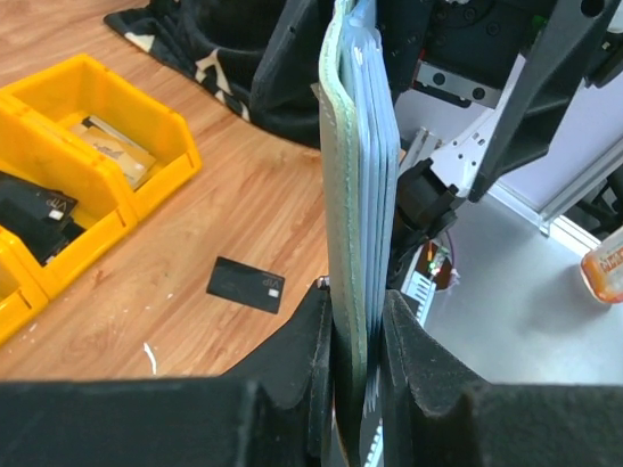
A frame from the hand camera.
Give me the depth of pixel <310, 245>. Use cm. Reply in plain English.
66.1 centimetres or so.
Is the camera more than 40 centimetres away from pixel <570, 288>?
Yes.
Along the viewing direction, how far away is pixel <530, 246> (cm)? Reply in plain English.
Roughly 85.0 centimetres from the viewpoint.
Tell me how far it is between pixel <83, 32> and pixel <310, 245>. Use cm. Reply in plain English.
Somewhere around 44.9 centimetres.
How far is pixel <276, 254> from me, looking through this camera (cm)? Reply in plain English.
I'd say 63.0 centimetres.
